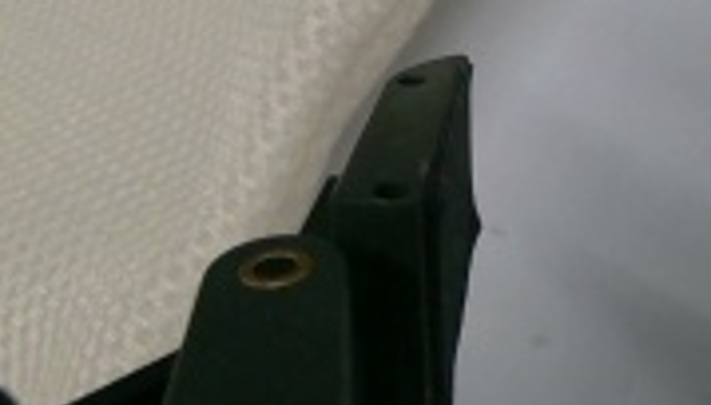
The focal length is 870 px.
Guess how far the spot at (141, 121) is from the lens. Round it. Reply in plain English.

From where the picture was taken, the spot at (141, 121) is about 18 cm away.

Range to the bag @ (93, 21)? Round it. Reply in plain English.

Along the camera's viewing axis, the bag @ (93, 21) is 20 cm out.

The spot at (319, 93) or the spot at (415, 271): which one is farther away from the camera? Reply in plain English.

Measured from the camera, the farther of the spot at (319, 93) and the spot at (415, 271) is the spot at (319, 93).

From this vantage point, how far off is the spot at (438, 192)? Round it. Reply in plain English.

Seen from the camera, the spot at (438, 192) lies at a depth of 8 cm.

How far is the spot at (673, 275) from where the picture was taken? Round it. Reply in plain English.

Looking through the camera, the spot at (673, 275) is about 13 cm away.

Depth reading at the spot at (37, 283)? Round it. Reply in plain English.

The camera sees the spot at (37, 283) at a depth of 18 cm.

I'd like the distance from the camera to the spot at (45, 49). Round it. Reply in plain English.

The image puts the spot at (45, 49) at a depth of 21 cm.

